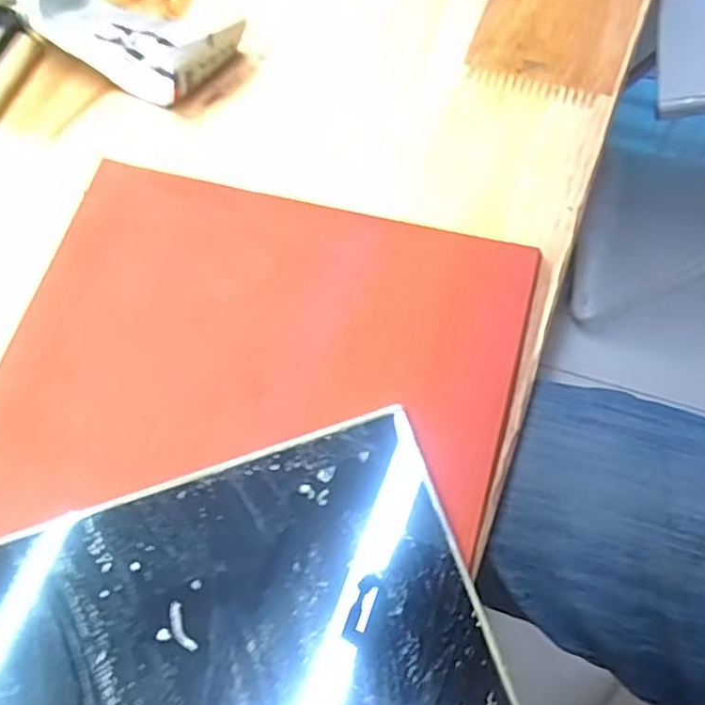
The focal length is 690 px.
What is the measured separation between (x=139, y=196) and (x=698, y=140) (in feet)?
3.330

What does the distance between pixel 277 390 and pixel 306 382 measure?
0.45 inches

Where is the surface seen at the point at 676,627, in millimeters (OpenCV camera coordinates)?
(173, 147, 356)

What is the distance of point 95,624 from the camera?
0.221 metres

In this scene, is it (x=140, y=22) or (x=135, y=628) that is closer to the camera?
(x=135, y=628)

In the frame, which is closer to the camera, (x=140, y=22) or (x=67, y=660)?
(x=67, y=660)

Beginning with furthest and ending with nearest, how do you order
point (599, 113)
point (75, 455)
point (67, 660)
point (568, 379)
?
point (568, 379) > point (599, 113) > point (75, 455) > point (67, 660)

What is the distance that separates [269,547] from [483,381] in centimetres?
10.2

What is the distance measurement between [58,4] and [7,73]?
0.040 m

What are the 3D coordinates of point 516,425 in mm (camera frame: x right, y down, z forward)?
(62, 28, 258)

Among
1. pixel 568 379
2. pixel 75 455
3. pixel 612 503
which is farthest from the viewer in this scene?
pixel 568 379

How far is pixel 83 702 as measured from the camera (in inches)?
8.29

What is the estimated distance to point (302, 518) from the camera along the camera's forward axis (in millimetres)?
234

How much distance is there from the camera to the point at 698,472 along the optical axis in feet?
1.181

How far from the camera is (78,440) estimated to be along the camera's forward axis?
0.833 ft

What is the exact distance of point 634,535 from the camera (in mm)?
354

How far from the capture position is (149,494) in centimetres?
24.0

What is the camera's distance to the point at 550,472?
365 mm

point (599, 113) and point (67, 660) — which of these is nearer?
point (67, 660)

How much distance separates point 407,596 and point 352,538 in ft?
0.087

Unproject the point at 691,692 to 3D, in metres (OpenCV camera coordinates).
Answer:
(0.190, 0.190, 0.371)

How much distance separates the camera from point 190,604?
22.3 centimetres

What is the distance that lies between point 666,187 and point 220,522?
3.673 feet
